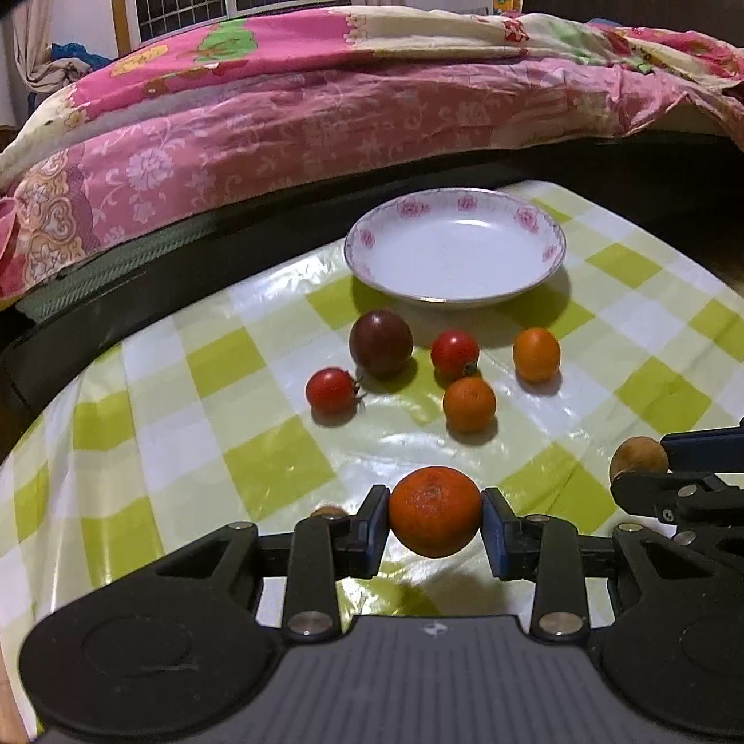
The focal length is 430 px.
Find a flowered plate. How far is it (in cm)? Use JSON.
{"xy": [438, 246], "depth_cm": 36.7}
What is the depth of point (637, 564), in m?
0.075
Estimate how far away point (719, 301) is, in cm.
31.0
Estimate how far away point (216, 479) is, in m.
0.225
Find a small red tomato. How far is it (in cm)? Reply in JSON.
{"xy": [454, 349], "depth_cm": 26.0}
